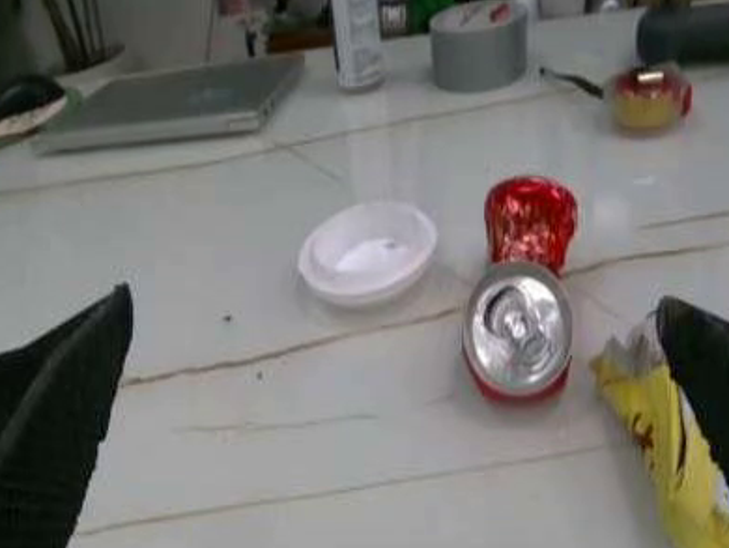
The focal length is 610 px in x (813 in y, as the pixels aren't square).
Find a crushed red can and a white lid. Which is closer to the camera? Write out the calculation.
Crushed red can: pixel (518, 313), depth ≈ 30.9 cm
White lid: pixel (365, 253), depth ≈ 43.6 cm
Comparison: 30.9 < 43.6
Closer: crushed red can
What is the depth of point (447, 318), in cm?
37.4
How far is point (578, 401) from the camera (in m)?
0.307
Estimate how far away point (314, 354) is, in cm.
37.4
